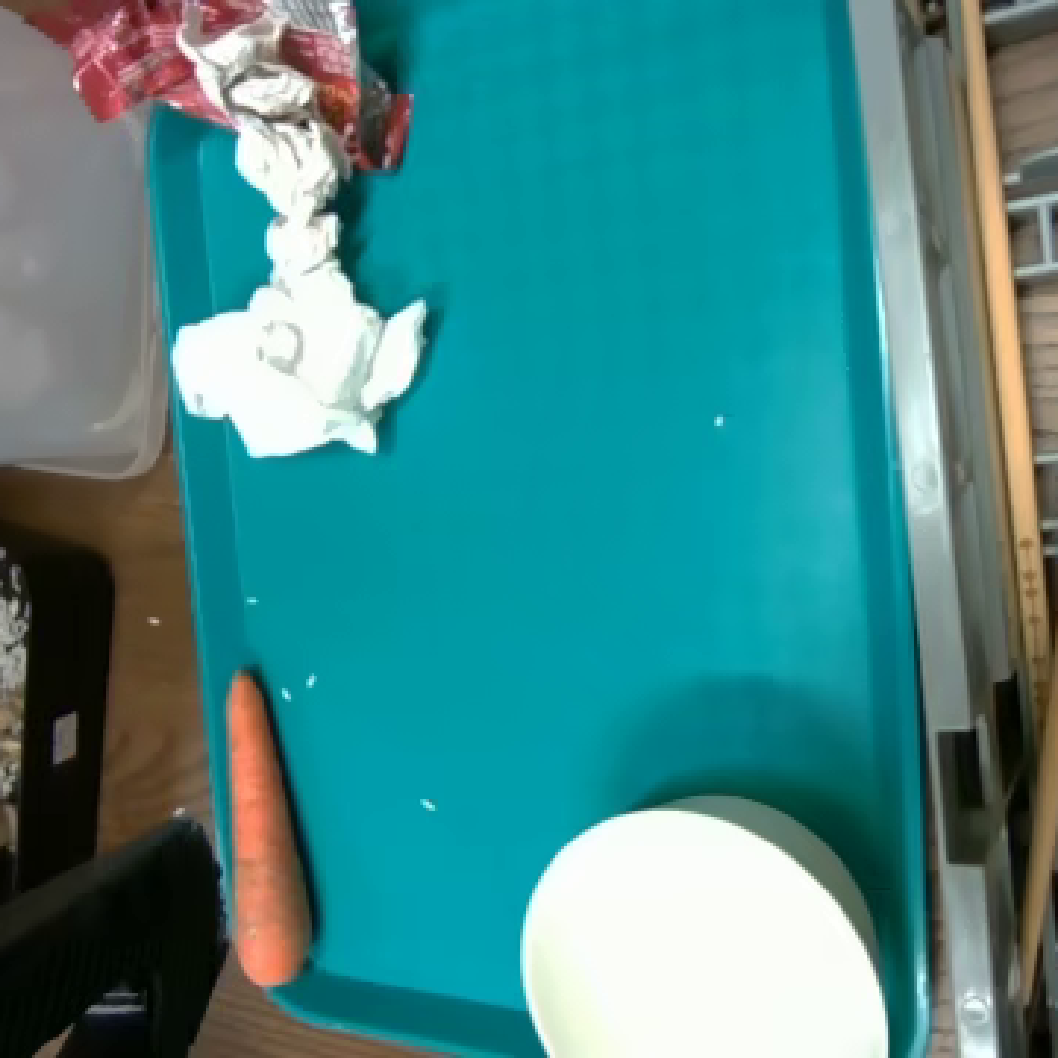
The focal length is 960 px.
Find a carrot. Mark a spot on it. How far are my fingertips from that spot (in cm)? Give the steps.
Where the fingertips would meet: at (669, 876), depth ≈ 9.5 cm
Carrot: at (271, 883), depth ≈ 39.6 cm
Ahead = object depth - fingertip depth = 39.6 - 9.5 = 30.1 cm
Right of the fingertips ≈ -16.6 cm
Down from the fingertips ≈ 11.4 cm
Distance = √(ahead² + right² + down²) = √(30.1² + (-16.6)² + 11.4²) = 36.2 cm
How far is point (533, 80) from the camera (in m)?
0.339
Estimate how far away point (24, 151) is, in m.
0.350
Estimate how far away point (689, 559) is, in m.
0.330
